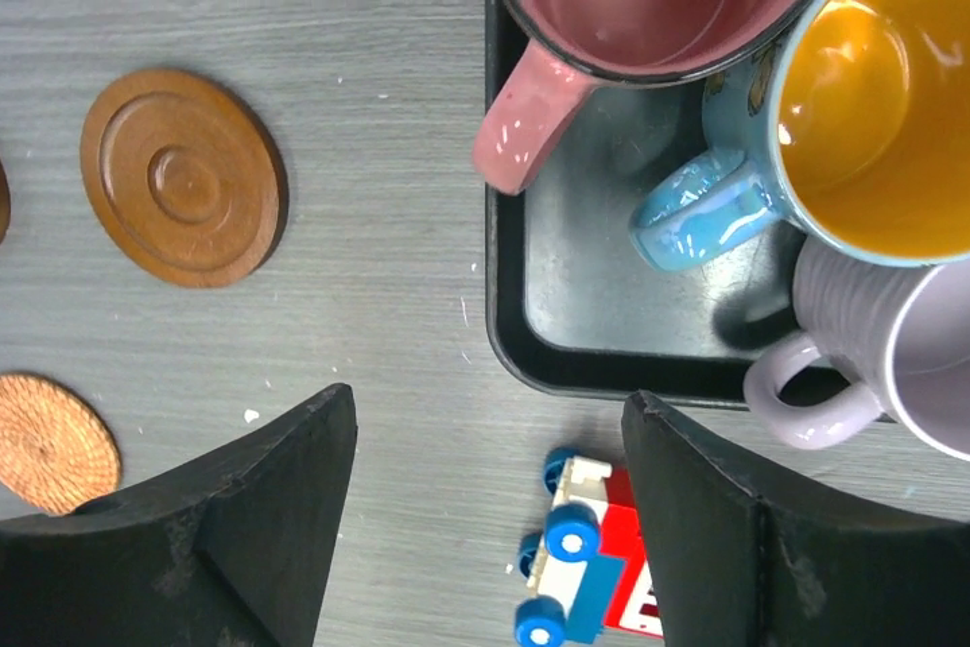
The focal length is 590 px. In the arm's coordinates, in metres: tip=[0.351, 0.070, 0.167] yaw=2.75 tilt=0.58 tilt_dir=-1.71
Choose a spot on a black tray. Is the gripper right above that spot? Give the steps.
Black tray: pixel (608, 329)
Where the gripper would land: (539, 274)
Offset right in the image ~ 0.036 m
Offset up in the image ~ -0.027 m
Image right, in the arm's axes = (cos(yaw), sin(yaw)) = (cos(2.75), sin(2.75)) = (-0.924, 0.382)
Image up, in the arm's axes = (-sin(yaw), cos(yaw)) = (-0.382, -0.924)
Move = offset right * image right + offset up * image up = 0.036 * (-0.924, 0.382) + (-0.027) * (-0.382, -0.924) = (-0.023, 0.039) m
Goal = tip + move = (0.351, 0.070) + (-0.023, 0.039) = (0.328, 0.109) m
Distance to move = sqrt((-0.023)**2 + 0.039**2) = 0.045 m
Lined up (within 0.02 m)? 0.045 >= 0.02, so no
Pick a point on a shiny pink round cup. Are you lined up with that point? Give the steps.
Shiny pink round cup: pixel (635, 43)
Where the gripper would land: (539, 274)
Offset right in the image ~ 0.039 m
Offset up in the image ~ 0.103 m
Image right, in the arm's axes = (cos(yaw), sin(yaw)) = (cos(2.75), sin(2.75)) = (-0.924, 0.382)
Image up, in the arm's axes = (-sin(yaw), cos(yaw)) = (-0.382, -0.924)
Move = offset right * image right + offset up * image up = 0.039 * (-0.924, 0.382) + 0.103 * (-0.382, -0.924) = (-0.075, -0.080) m
Goal = tip + move = (0.351, 0.070) + (-0.075, -0.080) = (0.276, -0.010) m
Distance to move = sqrt((-0.075)**2 + (-0.080)**2) = 0.110 m
Lined up (within 0.02 m)? 0.110 >= 0.02, so no
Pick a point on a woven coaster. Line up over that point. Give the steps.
Woven coaster: pixel (43, 444)
Where the gripper would land: (539, 274)
Offset right in the image ~ -0.327 m
Offset up in the image ~ -0.127 m
Image right, in the arm's axes = (cos(yaw), sin(yaw)) = (cos(2.75), sin(2.75)) = (-0.924, 0.382)
Image up, in the arm's axes = (-sin(yaw), cos(yaw)) = (-0.382, -0.924)
Move = offset right * image right + offset up * image up = -0.327 * (-0.924, 0.382) + (-0.127) * (-0.382, -0.924) = (0.351, -0.008) m
Goal = tip + move = (0.351, 0.070) + (0.351, -0.008) = (0.702, 0.062) m
Distance to move = sqrt(0.351**2 + (-0.008)**2) = 0.351 m
Lined up to begin with (within 0.02 m)? 0.351 >= 0.02, so no
